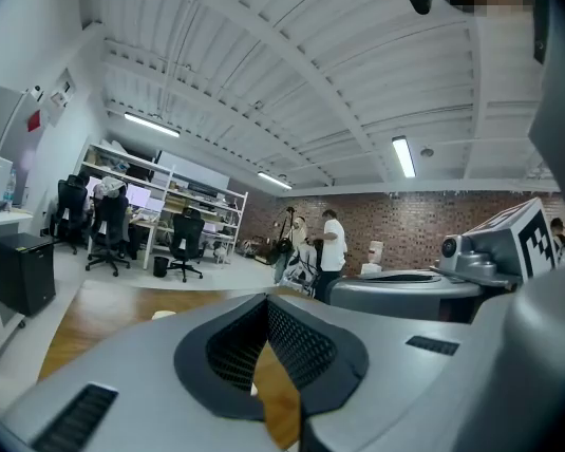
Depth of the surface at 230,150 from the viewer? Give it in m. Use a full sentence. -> The distance between the lens and the surface at 230,150 is 3.61 m.
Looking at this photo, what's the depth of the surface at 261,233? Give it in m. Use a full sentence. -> The camera is separated from the surface at 261,233 by 5.70 m.
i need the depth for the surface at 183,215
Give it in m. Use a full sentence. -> The distance between the lens and the surface at 183,215 is 2.08 m.
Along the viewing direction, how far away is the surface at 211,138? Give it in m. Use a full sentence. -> Along the camera's viewing axis, the surface at 211,138 is 3.15 m out.
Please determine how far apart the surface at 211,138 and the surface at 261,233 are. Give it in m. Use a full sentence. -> The estimated distance from the surface at 261,233 to the surface at 211,138 is 3.54 m.
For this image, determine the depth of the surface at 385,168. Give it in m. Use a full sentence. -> The estimated depth of the surface at 385,168 from the camera is 3.00 m.
